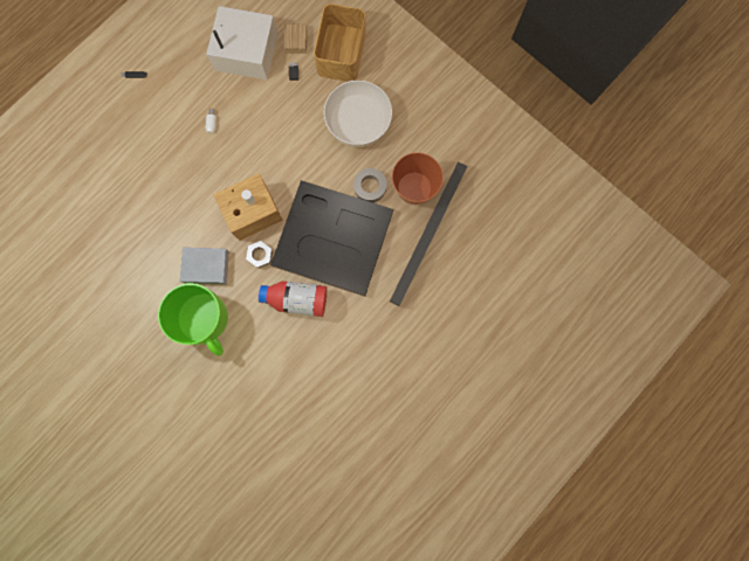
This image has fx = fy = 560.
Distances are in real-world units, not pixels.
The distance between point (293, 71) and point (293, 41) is 5.3 centimetres.
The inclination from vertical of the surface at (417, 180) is 89 deg.
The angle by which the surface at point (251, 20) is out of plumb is 90 deg.
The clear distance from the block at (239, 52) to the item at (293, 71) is 3.3 centimetres.
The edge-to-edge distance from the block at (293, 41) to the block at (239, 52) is 1.4 centimetres.
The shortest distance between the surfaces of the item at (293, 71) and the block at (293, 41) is 2.0 centimetres.
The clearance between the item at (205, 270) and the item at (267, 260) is 3.5 centimetres.
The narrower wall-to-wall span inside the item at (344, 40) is 7.0 centimetres.
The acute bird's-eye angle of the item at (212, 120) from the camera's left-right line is 89 deg.
